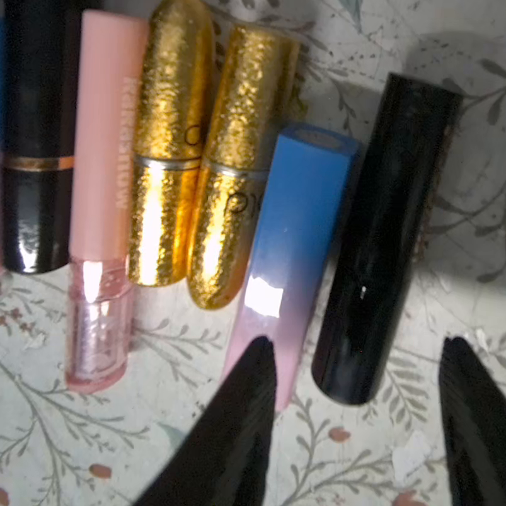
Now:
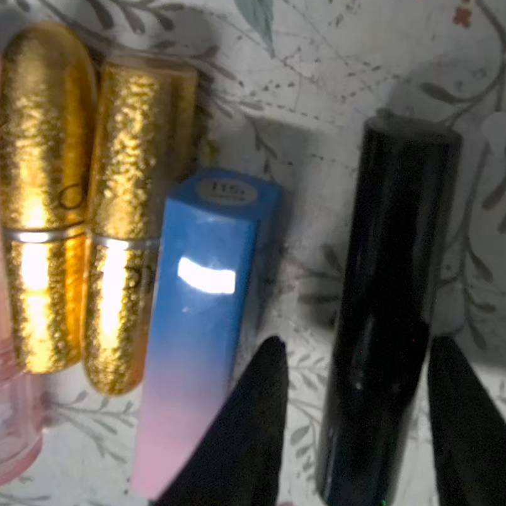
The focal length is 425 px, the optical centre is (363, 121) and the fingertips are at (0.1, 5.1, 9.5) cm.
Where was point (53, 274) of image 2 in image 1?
[172, 199]
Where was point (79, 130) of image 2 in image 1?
[203, 81]
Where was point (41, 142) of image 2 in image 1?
[177, 87]
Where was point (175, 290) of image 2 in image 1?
[278, 214]
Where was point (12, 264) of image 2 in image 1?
[140, 187]
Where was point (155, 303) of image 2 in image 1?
[258, 227]
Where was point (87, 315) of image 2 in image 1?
[198, 234]
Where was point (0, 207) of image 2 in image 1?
[134, 140]
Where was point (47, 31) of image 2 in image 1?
out of view
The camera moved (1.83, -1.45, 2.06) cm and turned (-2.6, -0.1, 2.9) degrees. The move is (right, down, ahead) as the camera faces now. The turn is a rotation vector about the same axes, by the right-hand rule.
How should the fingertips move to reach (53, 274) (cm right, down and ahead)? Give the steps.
Match in image 1: (172, 199)
Lens distortion: small
With the camera's turn undone = (172, 199) rotated by (2.6, 0.1, -2.9) degrees = (178, 189)
Shift in x = 178 − 53 = 125 px
Pixels from centre = 178 − 363 = -185 px
Depth = (focal length × move right − pixels from centre × move ahead) / shift = (425 × 1.83 − (-185) × 2.06) / 125 = (777.75 − (-381.1)) / 125 = 1158.85 / 125 = 9.3 cm
Right of the camera ≈ -6.8 cm
Down from the camera ≈ 3.1 cm
Offset = (right, down, depth) − fingertips = (-6.8, 3.1, 9.3) − (0.1, 5.1, 9.5) = (-6.9, -2.0, -0.2) cm
Between the fingers? no
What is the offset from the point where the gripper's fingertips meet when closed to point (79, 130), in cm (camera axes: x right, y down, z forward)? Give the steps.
Match in image 1: (203, 81)
Lens distortion: small
With the camera's turn undone = (203, 81) rotated by (2.6, 0.1, -2.9) degrees = (201, 70)
Shift in x = 201 − 79 = 122 px
Pixels from centre = 201 − 363 = -162 px
Depth = (focal length × move right − pixels from centre × move ahead) / shift = (425 × 1.83 − (-162) × 2.06) / 122 = (777.75 − (-333.72)) / 122 = 1111.47 / 122 = 9.1 cm
Right of the camera = (x − centre x) × depth / focal length = (79 − 363) × 9.1 / 425 = -6.1 cm
Down from the camera = (y − centre y) × depth / focal length = (130 − 121) × 9.1 / 425 = 0.2 cm
Offset = (right, down, depth) − fingertips = (-6.1, 0.2, 9.1) − (0.1, 5.1, 9.5) = (-6.2, -4.9, -0.4) cm
Between the fingers? no
